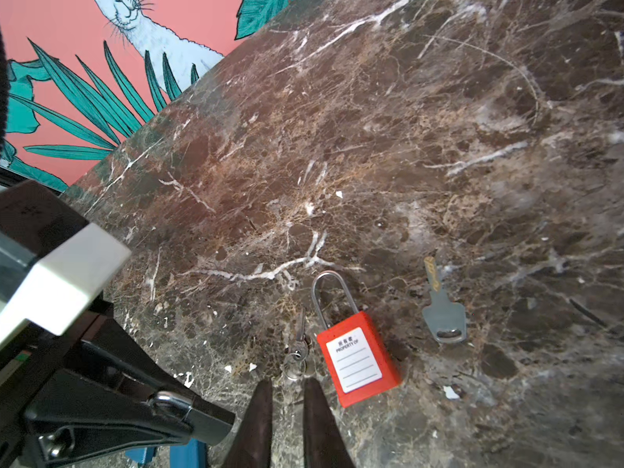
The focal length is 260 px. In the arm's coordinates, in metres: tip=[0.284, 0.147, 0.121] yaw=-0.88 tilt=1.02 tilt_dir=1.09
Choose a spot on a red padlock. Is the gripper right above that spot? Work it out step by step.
Red padlock: at (364, 374)
Where the gripper would land: (360, 384)
Gap right in the image ~ 0.003 m
Gap up in the image ~ 0.005 m
Image right, in the arm's axes = (cos(yaw), sin(yaw)) = (cos(-0.88), sin(-0.88)) = (0.637, -0.771)
Image up, in the arm's axes = (-sin(yaw), cos(yaw)) = (0.771, 0.637)
Move = gap right * image right + gap up * image up = 0.003 * (0.637, -0.771) + 0.005 * (0.771, 0.637) = (0.006, 0.001) m
Goal = tip + move = (0.284, 0.147) + (0.006, 0.001) = (0.290, 0.148) m
Distance to move = sqrt(0.006**2 + 0.001**2) = 0.006 m
Lined up (within 0.02 m)? 0.006 < 0.02, so yes
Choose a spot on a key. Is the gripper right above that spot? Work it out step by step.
Key: at (445, 316)
Where the gripper would land: (360, 384)
Gap right in the image ~ 0.053 m
Gap up in the image ~ 0.036 m
Image right, in the arm's axes = (cos(yaw), sin(yaw)) = (cos(-0.88), sin(-0.88)) = (0.637, -0.771)
Image up, in the arm's axes = (-sin(yaw), cos(yaw)) = (0.771, 0.637)
Move = gap right * image right + gap up * image up = 0.053 * (0.637, -0.771) + 0.036 * (0.771, 0.637) = (0.062, -0.018) m
Goal = tip + move = (0.284, 0.147) + (0.062, -0.018) = (0.346, 0.129) m
Distance to move = sqrt(0.062**2 + (-0.018)**2) = 0.065 m
Lined up (within 0.02 m)? 0.065 >= 0.02, so no
